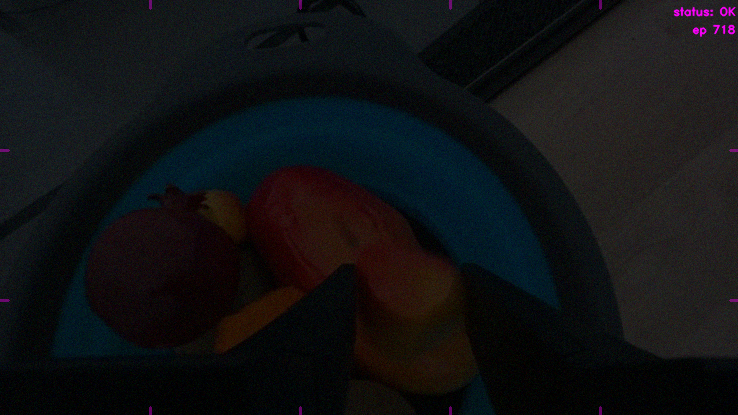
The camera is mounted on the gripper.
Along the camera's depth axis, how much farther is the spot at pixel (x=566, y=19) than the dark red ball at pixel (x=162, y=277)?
0.256 m.

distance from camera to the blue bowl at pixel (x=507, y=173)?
0.124 m.

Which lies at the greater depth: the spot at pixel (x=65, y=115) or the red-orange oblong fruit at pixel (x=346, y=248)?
The spot at pixel (x=65, y=115).

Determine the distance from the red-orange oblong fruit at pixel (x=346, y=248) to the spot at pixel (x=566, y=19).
0.373 m.

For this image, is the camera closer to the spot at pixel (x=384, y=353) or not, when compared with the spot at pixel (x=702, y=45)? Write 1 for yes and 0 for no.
1

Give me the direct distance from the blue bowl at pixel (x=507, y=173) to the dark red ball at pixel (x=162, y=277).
0.115 m.

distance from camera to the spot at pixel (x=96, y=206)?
0.145 m.

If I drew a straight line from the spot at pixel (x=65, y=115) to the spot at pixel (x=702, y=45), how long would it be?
2.149 m.

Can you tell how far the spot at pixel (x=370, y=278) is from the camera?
0.106 m.

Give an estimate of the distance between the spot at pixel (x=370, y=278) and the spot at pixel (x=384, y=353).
0.030 m.

